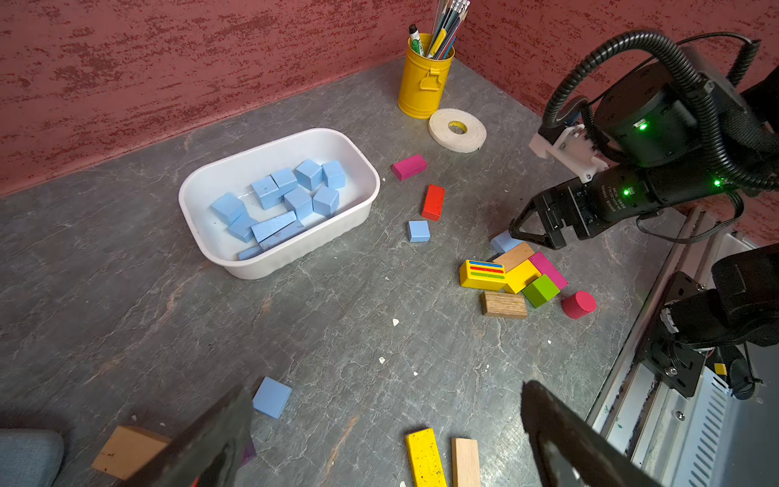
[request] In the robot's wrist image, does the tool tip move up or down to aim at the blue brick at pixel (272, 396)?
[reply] down
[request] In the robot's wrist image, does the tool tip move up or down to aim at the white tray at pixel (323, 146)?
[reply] up
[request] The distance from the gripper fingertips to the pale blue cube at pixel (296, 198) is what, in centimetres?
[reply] 35.4
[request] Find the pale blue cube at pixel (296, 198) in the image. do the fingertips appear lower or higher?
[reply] lower
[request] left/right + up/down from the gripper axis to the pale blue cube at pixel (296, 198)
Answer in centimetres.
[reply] left: 13.3, then down: 4.2
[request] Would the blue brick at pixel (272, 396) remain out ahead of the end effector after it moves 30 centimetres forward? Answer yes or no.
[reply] no
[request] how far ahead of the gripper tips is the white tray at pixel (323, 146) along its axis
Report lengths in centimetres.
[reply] 41.0
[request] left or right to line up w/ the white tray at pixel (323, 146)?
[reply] left
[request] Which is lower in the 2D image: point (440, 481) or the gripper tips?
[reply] point (440, 481)
